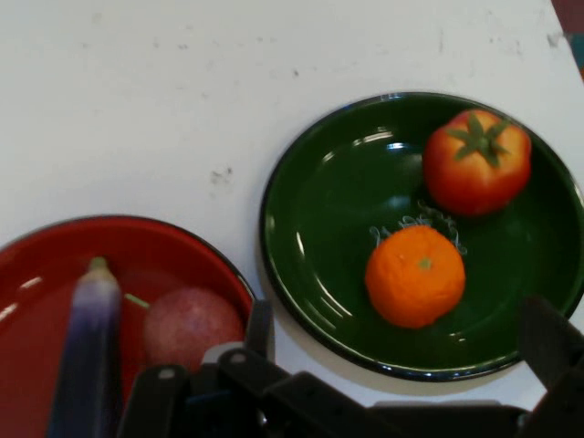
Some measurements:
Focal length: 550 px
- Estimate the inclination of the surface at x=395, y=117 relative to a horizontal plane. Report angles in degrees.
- 62 deg
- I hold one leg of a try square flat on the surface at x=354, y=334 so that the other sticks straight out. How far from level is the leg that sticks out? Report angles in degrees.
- 45 deg
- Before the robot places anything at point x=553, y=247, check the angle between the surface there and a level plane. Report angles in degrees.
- 49 deg
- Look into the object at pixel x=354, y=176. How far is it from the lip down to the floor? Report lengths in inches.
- 1.2 inches
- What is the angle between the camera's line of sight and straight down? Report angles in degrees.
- 28 deg
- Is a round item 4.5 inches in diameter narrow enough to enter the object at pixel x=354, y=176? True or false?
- True
